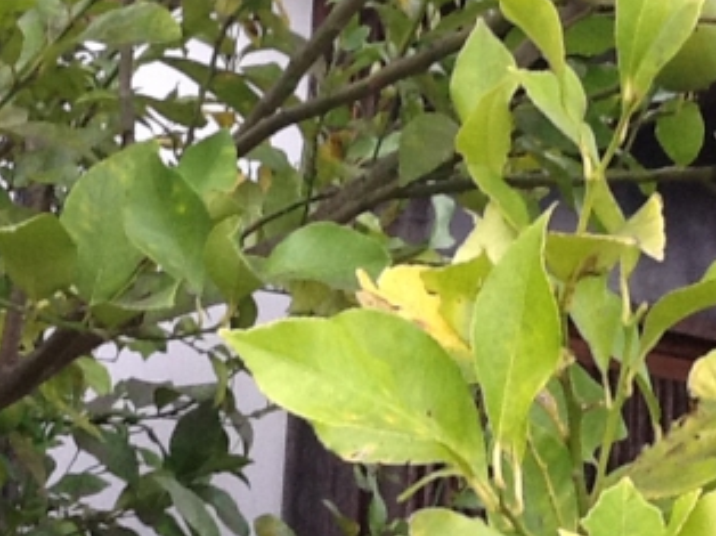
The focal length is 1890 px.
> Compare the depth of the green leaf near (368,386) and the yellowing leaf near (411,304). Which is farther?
The yellowing leaf sits farther back.
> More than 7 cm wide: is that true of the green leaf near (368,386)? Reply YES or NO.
NO.
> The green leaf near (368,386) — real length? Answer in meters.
0.09 m, roughly.
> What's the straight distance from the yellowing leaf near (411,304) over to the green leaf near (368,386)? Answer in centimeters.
Just about 11 cm.
